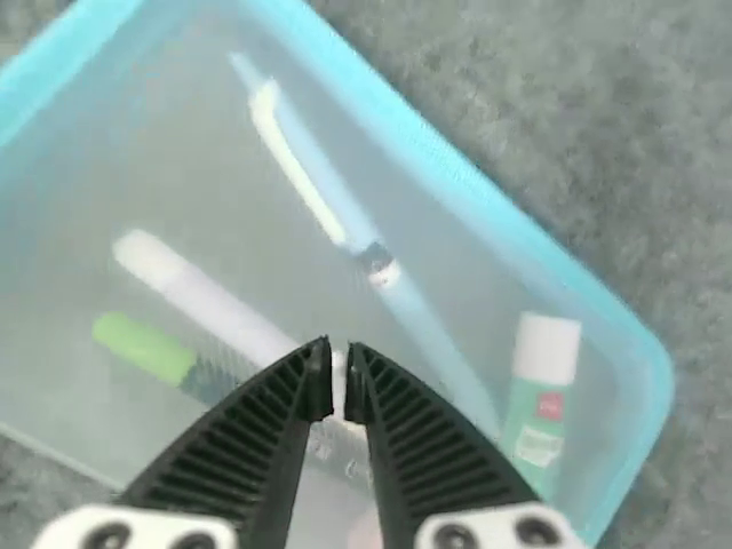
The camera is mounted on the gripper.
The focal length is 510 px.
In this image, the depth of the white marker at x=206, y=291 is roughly 17.6 centimeters.
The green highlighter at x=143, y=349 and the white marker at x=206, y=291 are 2.7 centimeters apart.
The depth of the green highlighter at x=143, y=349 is 17.1 centimeters.
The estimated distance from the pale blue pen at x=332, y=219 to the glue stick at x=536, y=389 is 10.1 centimeters.
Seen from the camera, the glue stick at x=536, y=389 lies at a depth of 19.8 centimeters.
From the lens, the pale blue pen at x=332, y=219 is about 18.4 centimeters away.
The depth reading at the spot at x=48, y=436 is 16.7 centimeters.
